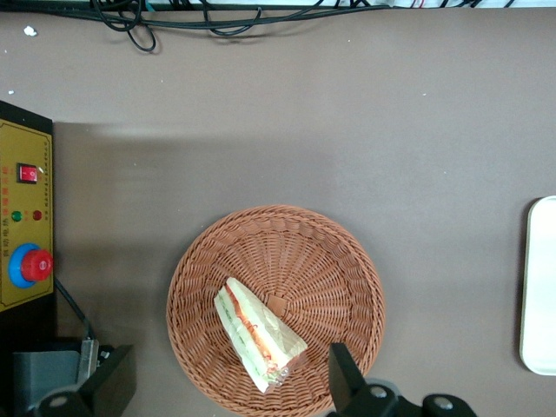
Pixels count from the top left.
**Question:** How far apart are pixel (310,129) and pixel (114,43) in real space, point to point?
**Answer:** 32.0 cm

**Question:** What's the distance to pixel (363,122) from the camera position?
**Answer:** 49.7 cm

**Question:** does pixel (162,242) sit further than 80 cm away from the lens
**Answer:** no

**Question:** From where this photo was taken, how far away is pixel (7,146)?
**Answer:** 40.1 cm

**Question:** how far away is pixel (435,157) from the camera in this shot
**Answer:** 49.7 cm

